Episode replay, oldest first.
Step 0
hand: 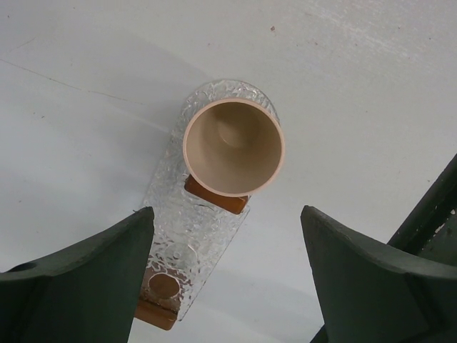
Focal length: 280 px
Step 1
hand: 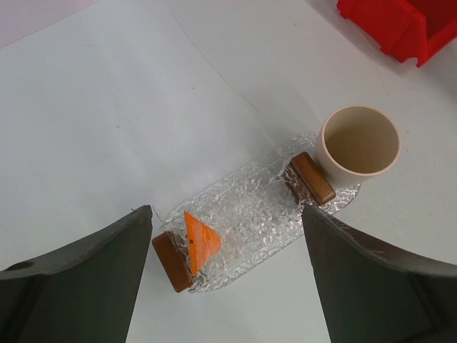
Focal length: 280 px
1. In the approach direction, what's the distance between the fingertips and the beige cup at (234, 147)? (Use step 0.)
14.6 centimeters
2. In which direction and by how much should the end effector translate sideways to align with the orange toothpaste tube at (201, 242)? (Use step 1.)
Left by 2.1 centimeters
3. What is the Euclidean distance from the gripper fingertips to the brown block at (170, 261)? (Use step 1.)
15.2 centimeters
